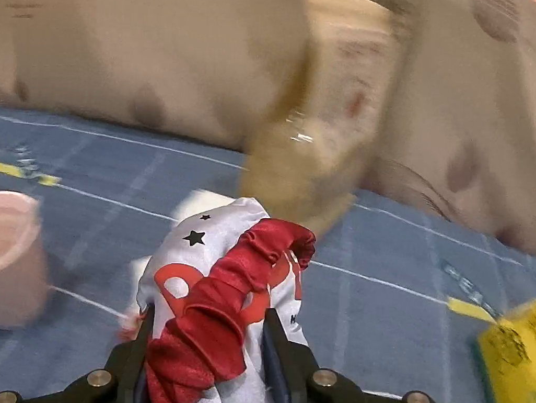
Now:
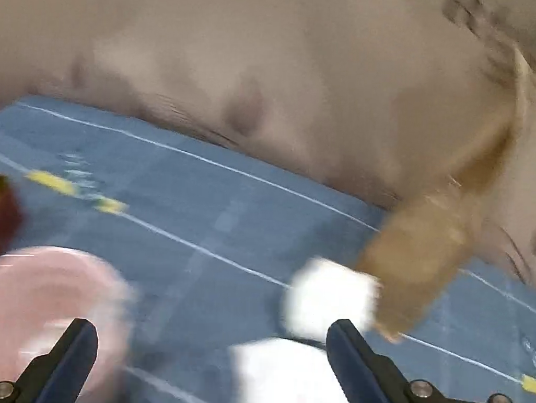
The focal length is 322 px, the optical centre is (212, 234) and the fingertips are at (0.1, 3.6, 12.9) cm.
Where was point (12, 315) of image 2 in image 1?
out of view
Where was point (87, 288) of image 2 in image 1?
[19, 218]
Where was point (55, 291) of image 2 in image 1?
out of view
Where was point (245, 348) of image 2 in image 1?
[141, 261]
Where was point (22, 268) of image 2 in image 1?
out of view
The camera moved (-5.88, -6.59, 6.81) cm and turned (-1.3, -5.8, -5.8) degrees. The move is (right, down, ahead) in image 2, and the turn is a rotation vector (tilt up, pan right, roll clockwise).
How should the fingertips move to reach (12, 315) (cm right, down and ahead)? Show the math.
Same point in image 1: out of view, so can't triangulate
Depth ~ 17.2 cm
Right of the camera ~ -12.7 cm
Down from the camera ~ 5.2 cm
From the fingertips = (right, down, depth) - fingertips = (-12.7, 5.2, 17.2) - (0.1, 3.6, 12.9) = (-12.8, 1.6, 4.3) cm
Between the fingers? no
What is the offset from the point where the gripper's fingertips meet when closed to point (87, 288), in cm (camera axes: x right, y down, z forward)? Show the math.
Same point in image 1: (19, 218)
Lens distortion: too large to triangulate
Depth ~ 18.2 cm
Right of the camera ~ -7.5 cm
Down from the camera ~ 3.3 cm
From the fingertips = (right, down, depth) - fingertips = (-7.5, 3.3, 18.2) - (0.1, 3.6, 12.9) = (-7.6, -0.3, 5.3) cm
Between the fingers? no
